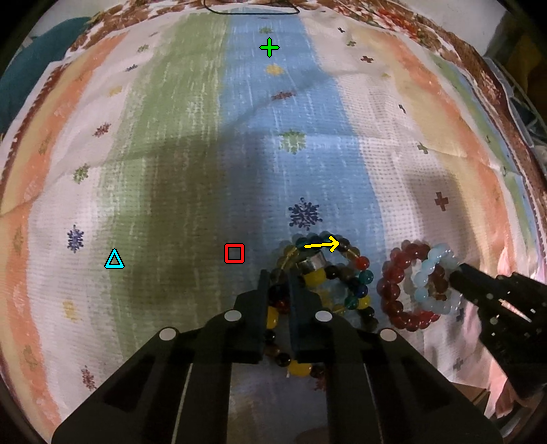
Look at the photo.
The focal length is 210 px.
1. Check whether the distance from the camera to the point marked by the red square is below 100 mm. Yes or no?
no
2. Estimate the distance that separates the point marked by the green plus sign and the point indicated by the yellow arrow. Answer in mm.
251 mm
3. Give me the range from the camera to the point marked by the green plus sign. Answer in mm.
196 mm
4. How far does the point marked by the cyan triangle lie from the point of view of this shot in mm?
113 mm
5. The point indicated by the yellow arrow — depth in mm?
134 mm
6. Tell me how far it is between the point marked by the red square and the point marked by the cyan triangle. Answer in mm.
88 mm
